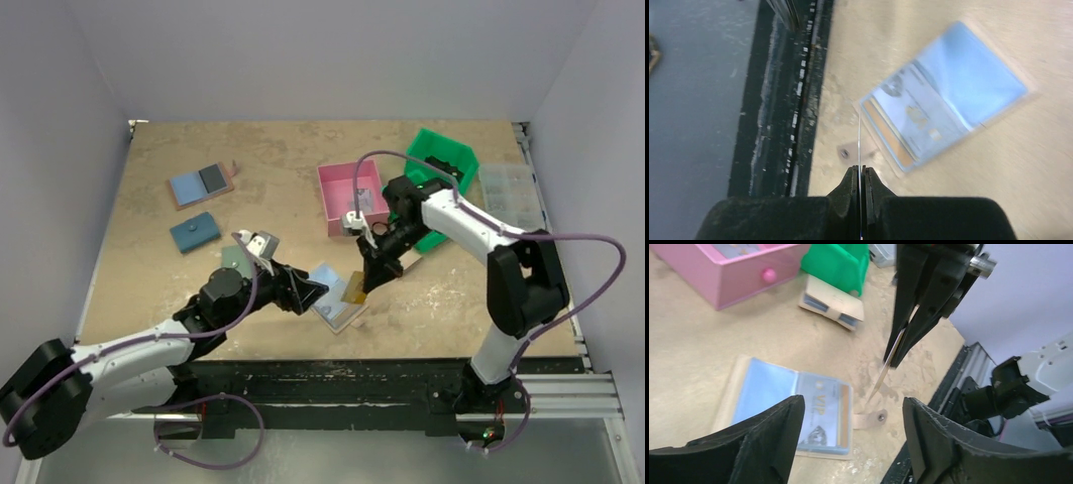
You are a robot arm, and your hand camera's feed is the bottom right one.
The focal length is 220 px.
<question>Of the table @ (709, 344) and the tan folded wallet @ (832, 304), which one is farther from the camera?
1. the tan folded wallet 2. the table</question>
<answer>1.</answer>
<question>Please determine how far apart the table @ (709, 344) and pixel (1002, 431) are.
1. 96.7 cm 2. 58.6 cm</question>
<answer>2.</answer>
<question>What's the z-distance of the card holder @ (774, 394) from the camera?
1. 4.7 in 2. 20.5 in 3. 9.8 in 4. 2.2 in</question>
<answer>3.</answer>
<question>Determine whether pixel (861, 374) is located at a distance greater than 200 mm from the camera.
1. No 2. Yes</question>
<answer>2.</answer>
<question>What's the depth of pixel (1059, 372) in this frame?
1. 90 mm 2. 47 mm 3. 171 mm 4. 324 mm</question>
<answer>4.</answer>
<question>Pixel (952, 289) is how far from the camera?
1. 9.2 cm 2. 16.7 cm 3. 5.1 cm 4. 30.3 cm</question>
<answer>2.</answer>
